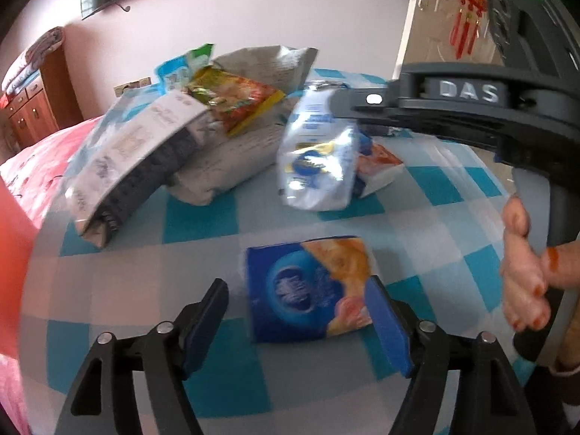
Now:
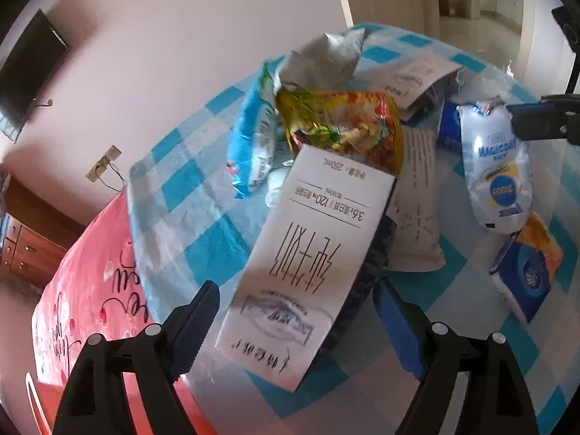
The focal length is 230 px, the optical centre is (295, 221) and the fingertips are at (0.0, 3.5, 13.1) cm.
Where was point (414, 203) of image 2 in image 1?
[218, 158]
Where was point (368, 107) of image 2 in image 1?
[247, 90]
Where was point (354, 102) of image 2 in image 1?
[239, 84]
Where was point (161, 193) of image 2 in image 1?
[129, 111]
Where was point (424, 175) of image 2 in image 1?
[248, 148]
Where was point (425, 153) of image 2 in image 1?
[269, 140]
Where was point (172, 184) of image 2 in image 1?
[138, 109]
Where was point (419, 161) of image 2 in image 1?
[257, 140]
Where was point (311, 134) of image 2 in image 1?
[193, 91]
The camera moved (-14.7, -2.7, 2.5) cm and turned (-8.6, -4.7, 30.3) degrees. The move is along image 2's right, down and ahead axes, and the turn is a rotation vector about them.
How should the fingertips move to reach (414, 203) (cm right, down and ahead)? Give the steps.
Same point in image 1: (218, 158)
Lens distortion: too large to triangulate
Depth by eye ~ 13.7 cm
Right of the camera ~ 7.9 cm
Down from the camera ~ -1.2 cm
From the fingertips = (right, down, depth) - fingertips = (7.9, -1.2, 13.7) - (0.0, 3.5, 13.1) = (7.9, -4.7, 0.6) cm
Would the fingertips close on that exact spot? no
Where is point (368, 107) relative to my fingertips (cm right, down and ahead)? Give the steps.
Same point in image 1: (247, 90)
Lens distortion: too large to triangulate
Depth by eye ~ 14.6 cm
Right of the camera ~ 5.3 cm
Down from the camera ~ -8.3 cm
From the fingertips = (right, down, depth) - fingertips = (5.3, -8.3, 14.6) - (0.0, 3.5, 13.1) = (5.3, -11.8, 1.5) cm
Would the fingertips close on that exact spot? no
